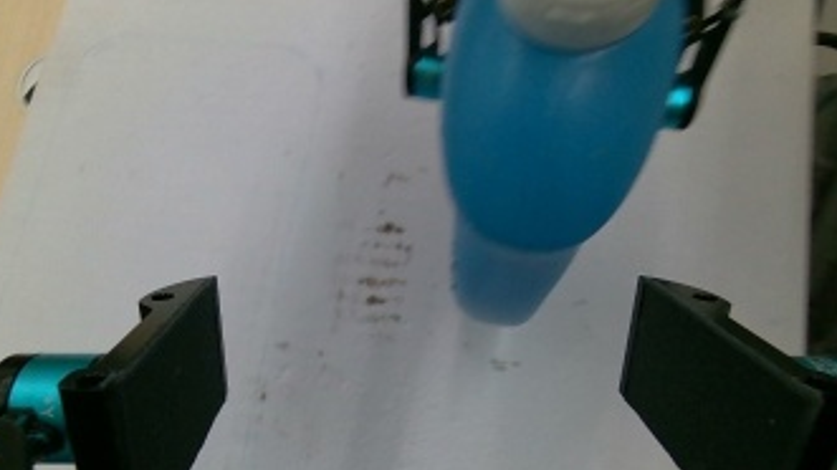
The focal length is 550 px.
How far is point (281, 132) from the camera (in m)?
0.36
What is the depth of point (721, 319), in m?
0.08
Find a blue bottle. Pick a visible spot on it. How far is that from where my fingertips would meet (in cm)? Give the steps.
Where the fingertips would meet: pixel (423, 334), depth ≈ 11.4 cm
Blue bottle: pixel (552, 112), depth ≈ 11.8 cm
Ahead = object depth - fingertip depth = 11.8 - 11.4 = 0.4 cm
Right of the fingertips ≈ 2.8 cm
Down from the fingertips ≈ -4.7 cm
Straight-line distance = √(ahead² + right² + down²) = √(0.4² + 2.8² + (-4.7)²) = 5.5 cm
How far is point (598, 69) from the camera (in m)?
0.11
